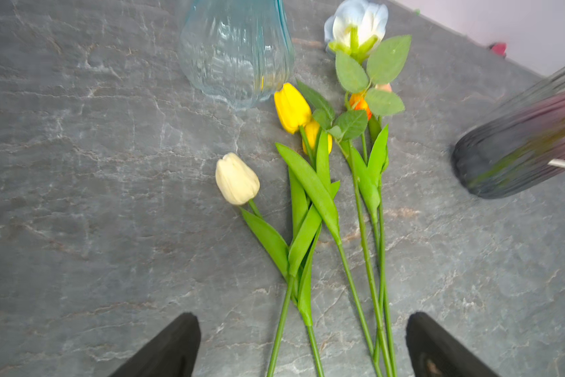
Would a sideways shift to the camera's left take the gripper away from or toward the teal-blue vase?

Toward

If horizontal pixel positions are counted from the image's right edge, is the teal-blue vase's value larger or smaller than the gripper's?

Larger

